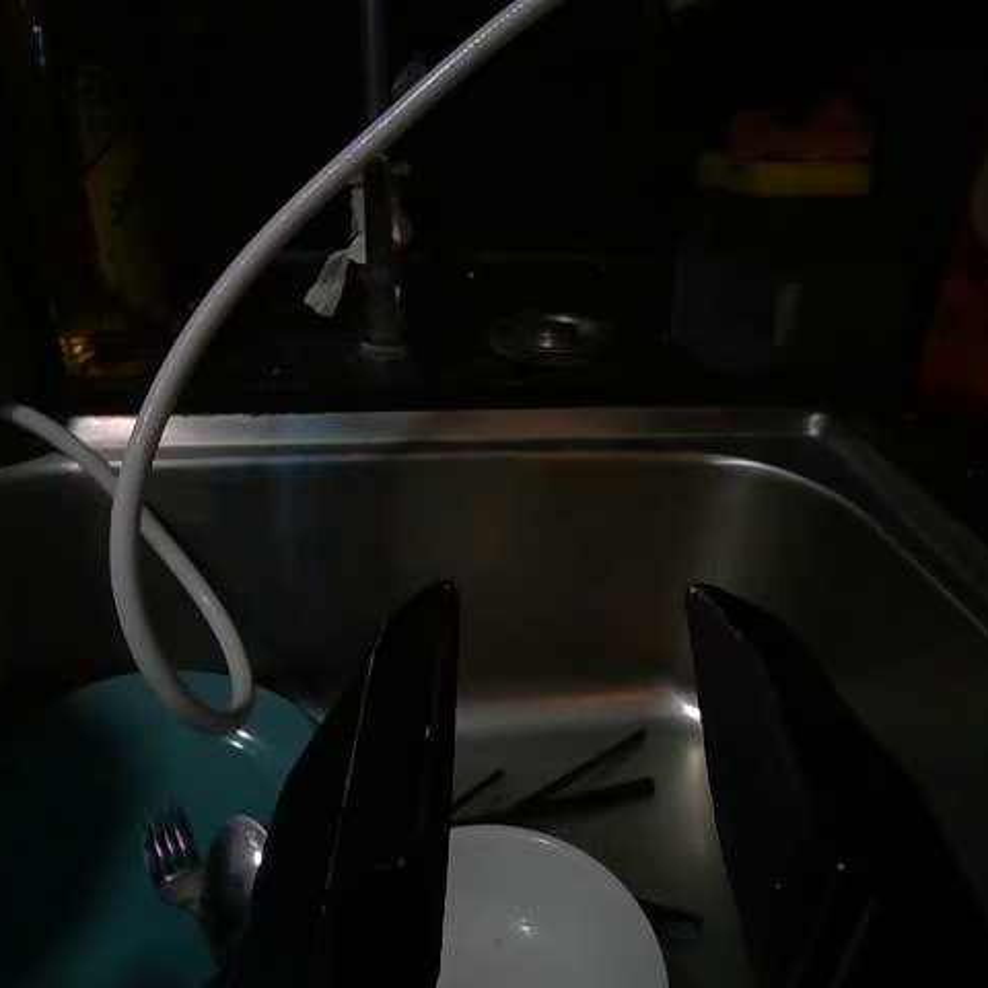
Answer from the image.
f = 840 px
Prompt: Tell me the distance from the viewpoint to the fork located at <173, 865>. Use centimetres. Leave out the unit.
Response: 41.4

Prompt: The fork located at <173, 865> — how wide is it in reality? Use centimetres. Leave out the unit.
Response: 2.5

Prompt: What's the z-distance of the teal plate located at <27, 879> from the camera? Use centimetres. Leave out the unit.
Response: 39.7

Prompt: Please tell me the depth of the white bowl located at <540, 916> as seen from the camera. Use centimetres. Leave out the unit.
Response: 38.0

